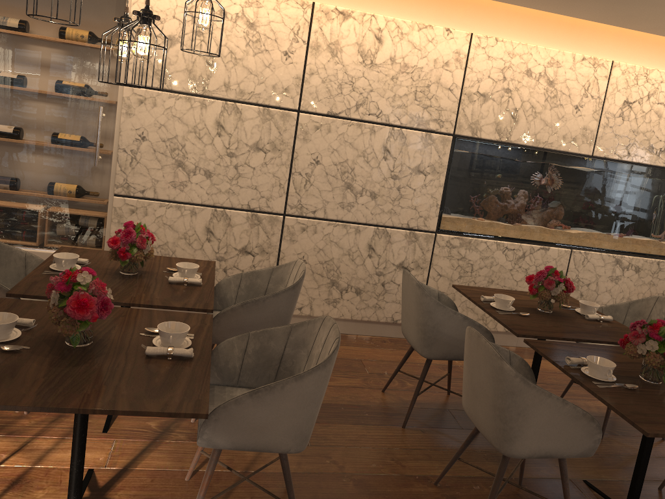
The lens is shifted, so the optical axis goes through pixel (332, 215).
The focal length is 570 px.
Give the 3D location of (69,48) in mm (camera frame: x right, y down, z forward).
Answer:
(-1815, -1154, 3962)

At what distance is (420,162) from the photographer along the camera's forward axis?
4.53m

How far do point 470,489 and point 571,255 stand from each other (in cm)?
271

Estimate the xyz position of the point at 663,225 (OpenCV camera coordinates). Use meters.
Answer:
(2.91, 0.09, 5.06)

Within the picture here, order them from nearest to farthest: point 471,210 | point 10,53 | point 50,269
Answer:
point 50,269
point 10,53
point 471,210

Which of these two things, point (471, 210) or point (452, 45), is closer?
point (452, 45)

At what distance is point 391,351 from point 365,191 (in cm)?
126

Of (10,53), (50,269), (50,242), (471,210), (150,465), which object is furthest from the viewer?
(471,210)

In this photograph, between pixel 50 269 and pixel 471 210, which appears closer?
pixel 50 269

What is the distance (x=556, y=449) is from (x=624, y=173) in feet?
10.7

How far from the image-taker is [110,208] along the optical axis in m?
4.19

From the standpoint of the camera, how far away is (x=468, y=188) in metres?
4.66

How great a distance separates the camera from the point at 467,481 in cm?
289

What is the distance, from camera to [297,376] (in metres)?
2.07

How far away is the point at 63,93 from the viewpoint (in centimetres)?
401

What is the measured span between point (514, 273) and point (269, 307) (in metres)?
2.63

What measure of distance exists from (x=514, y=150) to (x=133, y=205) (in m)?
3.01

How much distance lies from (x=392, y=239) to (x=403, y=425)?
164cm

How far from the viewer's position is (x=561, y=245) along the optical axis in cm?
491

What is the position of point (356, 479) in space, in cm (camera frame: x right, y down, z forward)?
(12, 127, 276)

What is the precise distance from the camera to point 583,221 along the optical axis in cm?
491

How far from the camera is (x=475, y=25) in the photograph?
4.44 m

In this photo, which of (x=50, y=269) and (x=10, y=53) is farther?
(x=10, y=53)
